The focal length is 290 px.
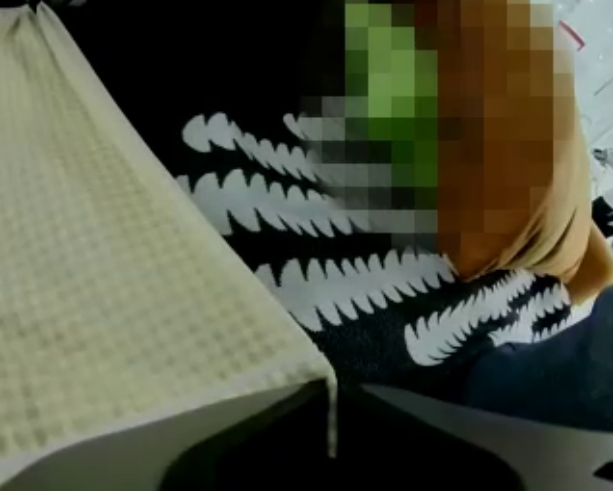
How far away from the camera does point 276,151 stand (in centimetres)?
24.9

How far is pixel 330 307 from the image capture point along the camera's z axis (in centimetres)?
18.0

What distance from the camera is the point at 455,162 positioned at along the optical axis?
7.35 inches

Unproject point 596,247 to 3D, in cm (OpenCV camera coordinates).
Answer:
(46.7, 0.7, 34.4)

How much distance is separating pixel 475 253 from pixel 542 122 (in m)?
0.106

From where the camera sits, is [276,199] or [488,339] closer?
[276,199]

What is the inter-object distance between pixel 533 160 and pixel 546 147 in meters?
0.016

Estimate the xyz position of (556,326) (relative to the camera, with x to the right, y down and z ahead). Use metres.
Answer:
(0.404, 0.137, 0.372)

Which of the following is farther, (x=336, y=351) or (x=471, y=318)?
(x=471, y=318)

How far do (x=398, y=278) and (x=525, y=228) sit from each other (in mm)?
105

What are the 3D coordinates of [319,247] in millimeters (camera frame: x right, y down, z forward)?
(9, 1, 200)

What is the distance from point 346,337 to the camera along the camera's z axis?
176 mm

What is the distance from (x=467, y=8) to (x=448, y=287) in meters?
0.249

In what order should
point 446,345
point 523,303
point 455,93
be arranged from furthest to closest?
point 523,303 > point 446,345 > point 455,93

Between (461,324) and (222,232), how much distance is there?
9.05 inches

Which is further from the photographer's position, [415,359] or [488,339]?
[488,339]

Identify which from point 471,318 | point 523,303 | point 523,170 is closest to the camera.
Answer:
point 523,170

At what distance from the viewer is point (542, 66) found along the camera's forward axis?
0.500 feet

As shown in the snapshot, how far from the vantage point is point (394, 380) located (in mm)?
180

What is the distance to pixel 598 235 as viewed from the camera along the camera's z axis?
1.127ft

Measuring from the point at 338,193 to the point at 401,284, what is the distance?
0.095 m

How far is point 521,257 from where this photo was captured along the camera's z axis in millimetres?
171

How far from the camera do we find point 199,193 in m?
0.169
